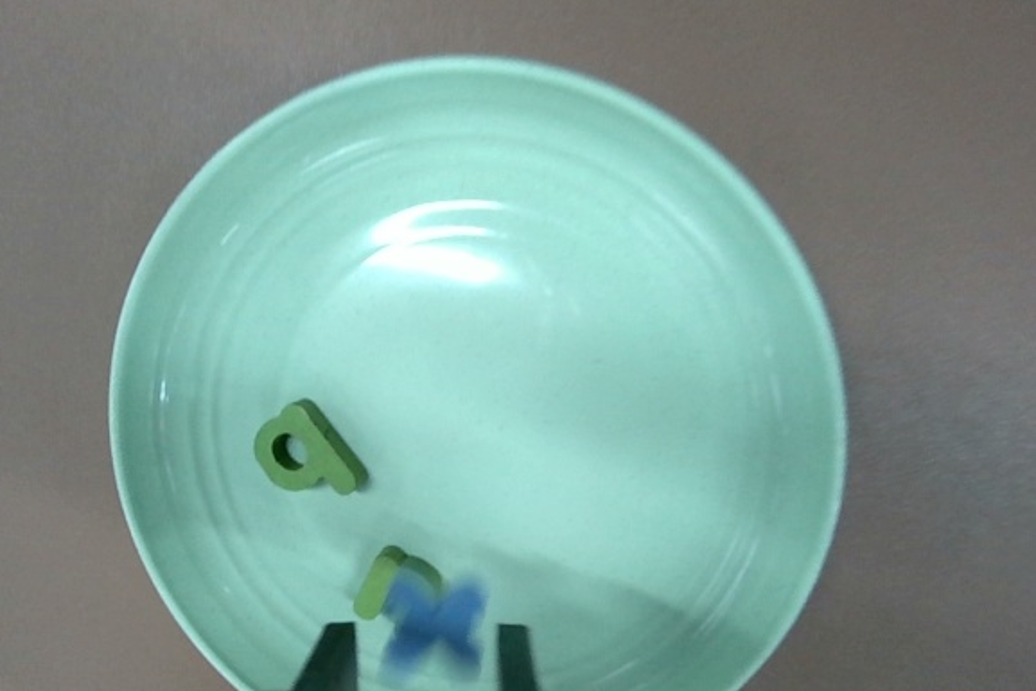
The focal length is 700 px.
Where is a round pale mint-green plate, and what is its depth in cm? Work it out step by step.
Position in the image: (535, 300)
Edge pixels: (128, 515), (821, 308)
Span in pixels = √((821 − 128)² + (515 − 308)²) = 723 px
Physical span ≈ 19.6 cm
Depth = focal length × physical span / span in pixels = 700 × 19.6 / 723 = 19.0 cm
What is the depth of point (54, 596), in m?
0.249
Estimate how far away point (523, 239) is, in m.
0.193
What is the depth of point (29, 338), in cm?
23.0
